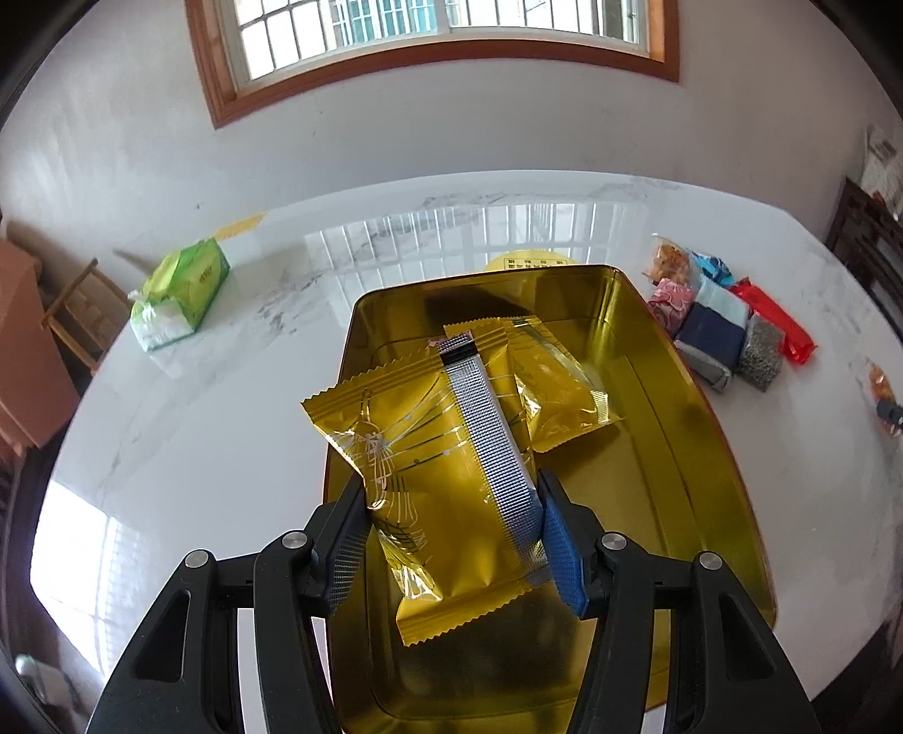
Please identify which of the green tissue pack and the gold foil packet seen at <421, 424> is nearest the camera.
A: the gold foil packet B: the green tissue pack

A

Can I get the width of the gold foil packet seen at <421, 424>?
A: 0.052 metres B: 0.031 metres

A

